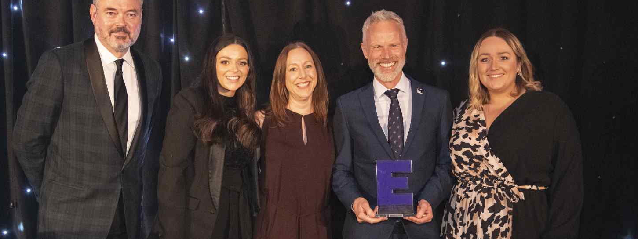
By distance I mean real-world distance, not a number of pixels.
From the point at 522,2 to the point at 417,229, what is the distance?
159cm

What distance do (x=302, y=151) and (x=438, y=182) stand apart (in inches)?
26.0

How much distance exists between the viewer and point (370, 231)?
238cm

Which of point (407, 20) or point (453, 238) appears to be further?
point (407, 20)

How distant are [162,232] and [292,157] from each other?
694 millimetres

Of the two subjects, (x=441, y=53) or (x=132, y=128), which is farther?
(x=441, y=53)

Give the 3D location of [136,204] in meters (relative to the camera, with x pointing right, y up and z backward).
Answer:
(-0.92, -0.43, -2.57)

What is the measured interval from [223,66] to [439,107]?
42.2 inches

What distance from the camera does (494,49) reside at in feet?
8.14

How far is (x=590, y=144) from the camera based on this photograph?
3076mm

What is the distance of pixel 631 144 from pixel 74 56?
308cm

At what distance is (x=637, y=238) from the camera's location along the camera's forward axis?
120 inches

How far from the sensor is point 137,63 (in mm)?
2600

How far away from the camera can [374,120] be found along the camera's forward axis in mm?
2446

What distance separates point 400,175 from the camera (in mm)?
2232

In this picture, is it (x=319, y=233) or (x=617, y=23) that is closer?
(x=319, y=233)

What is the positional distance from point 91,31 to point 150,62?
0.57 metres

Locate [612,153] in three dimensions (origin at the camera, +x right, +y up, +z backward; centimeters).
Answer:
(174, -20, -305)

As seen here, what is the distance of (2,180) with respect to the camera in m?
2.99

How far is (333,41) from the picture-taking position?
309cm

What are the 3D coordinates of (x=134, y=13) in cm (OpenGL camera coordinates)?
(-91, 52, -251)
